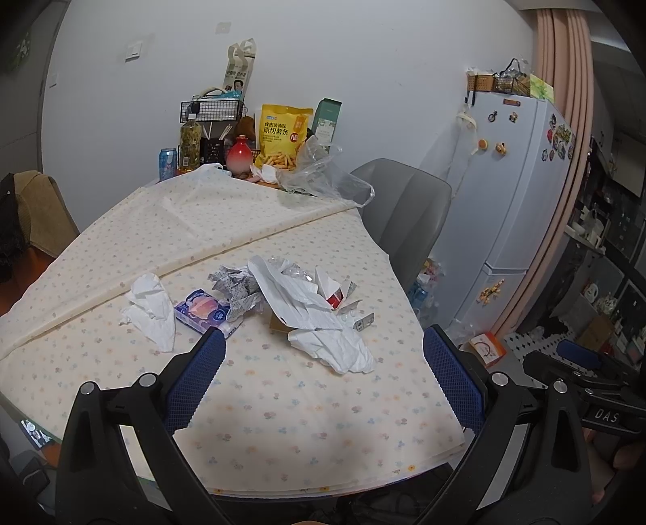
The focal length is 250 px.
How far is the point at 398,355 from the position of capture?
294mm

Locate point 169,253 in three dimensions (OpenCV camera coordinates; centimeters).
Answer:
(-26.7, -1.0, 37.5)

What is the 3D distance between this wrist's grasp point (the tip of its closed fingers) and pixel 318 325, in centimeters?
14.0

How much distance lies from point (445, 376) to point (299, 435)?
0.172 meters

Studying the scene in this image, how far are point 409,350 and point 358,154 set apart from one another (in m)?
1.057

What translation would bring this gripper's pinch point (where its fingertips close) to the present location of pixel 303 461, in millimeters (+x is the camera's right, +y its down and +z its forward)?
(-17, 144, 34)

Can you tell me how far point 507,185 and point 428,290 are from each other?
66.1 centimetres

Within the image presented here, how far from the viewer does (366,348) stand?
0.280m

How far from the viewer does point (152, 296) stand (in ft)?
0.834

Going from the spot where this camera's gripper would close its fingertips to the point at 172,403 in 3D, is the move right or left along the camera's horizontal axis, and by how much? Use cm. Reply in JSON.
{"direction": "left", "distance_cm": 4.8}

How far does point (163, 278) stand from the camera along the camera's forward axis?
322mm

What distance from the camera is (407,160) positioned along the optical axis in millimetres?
1197

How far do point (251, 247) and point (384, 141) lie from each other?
0.992m

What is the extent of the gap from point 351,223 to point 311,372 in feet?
1.512

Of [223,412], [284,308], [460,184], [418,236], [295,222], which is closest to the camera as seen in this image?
[223,412]

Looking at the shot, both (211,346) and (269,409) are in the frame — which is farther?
(269,409)

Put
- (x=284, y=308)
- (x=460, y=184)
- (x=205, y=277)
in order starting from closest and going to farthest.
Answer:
(x=284, y=308), (x=205, y=277), (x=460, y=184)

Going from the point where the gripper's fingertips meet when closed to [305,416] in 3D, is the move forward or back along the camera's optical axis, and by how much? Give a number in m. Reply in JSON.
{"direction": "forward", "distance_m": 0.076}

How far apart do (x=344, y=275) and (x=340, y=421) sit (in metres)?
0.260

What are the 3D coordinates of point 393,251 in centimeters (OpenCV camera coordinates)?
(26.3, -2.8, 89.9)

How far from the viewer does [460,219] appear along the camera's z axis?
1158 mm

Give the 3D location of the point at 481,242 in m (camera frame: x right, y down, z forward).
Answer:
(0.773, -0.077, 1.028)

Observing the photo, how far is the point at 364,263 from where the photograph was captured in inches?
18.79

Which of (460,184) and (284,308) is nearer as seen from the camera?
(284,308)

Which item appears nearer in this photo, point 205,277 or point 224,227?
point 205,277

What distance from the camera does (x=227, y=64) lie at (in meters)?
0.801

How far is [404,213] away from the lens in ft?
2.871
